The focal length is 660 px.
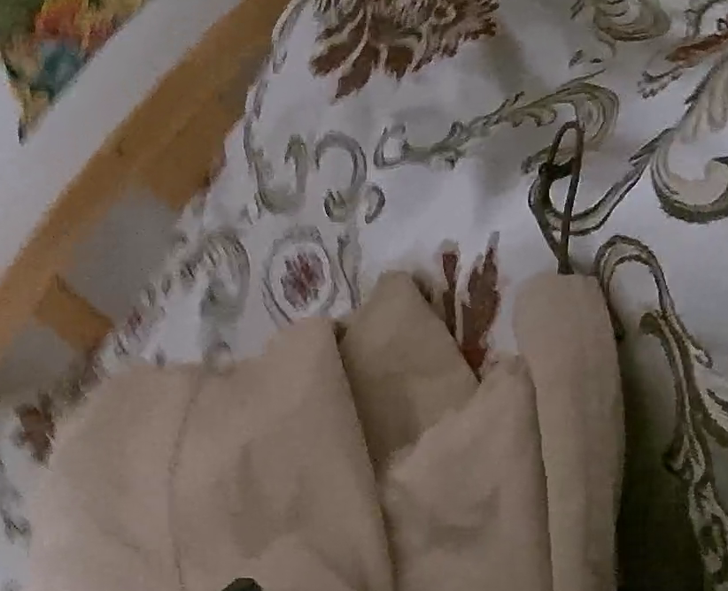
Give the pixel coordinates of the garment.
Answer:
(327, 463)

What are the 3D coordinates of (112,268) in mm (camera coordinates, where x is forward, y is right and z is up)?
(689, -273, 38)

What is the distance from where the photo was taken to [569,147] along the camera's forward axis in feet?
0.783

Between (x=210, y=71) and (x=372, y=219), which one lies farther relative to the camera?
(x=210, y=71)

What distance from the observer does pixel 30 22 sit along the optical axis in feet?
2.087

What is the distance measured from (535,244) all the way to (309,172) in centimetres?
25.8

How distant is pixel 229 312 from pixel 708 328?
0.367m

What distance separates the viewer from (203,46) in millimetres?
625

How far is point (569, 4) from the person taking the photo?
0.335 metres

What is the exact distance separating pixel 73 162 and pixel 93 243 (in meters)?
0.105

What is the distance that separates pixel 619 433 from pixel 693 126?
7.9 cm

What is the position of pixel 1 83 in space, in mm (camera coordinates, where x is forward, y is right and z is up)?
(650, -411, 261)

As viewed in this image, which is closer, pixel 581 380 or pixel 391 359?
pixel 581 380

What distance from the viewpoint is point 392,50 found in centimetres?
41.0

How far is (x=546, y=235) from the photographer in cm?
20.2

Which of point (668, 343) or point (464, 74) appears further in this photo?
point (464, 74)

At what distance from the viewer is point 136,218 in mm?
678

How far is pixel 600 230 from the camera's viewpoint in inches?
6.72
